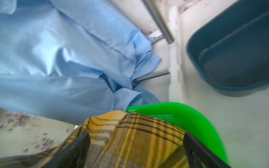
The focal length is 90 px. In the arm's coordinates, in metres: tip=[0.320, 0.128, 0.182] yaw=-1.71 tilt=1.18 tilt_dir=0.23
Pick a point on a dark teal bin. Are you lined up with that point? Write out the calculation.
Dark teal bin: pixel (232, 50)
Where the gripper would land if lowered straight down: (163, 141)
Gap right in the picture: about 0.146 m
Gap up in the picture: about 0.172 m
Picture right, in the arm's axes = (cos(yaw), sin(yaw)) = (cos(-1.71), sin(-1.71)) = (-0.139, -0.990)
Picture up, in the arm's axes = (-sin(yaw), cos(yaw)) = (0.990, -0.139)
Move = gap right * picture right + gap up * picture up = 0.146 * (-0.139, -0.990) + 0.172 * (0.990, -0.139) = (0.150, -0.168) m
Target = tip + move = (0.320, 0.128) + (0.150, -0.168) = (0.470, -0.040) m
Length of the move = sqrt(0.150^2 + (-0.168)^2) = 0.225 m
Lined up (within 0.02 m)? 0.225 >= 0.02, so no
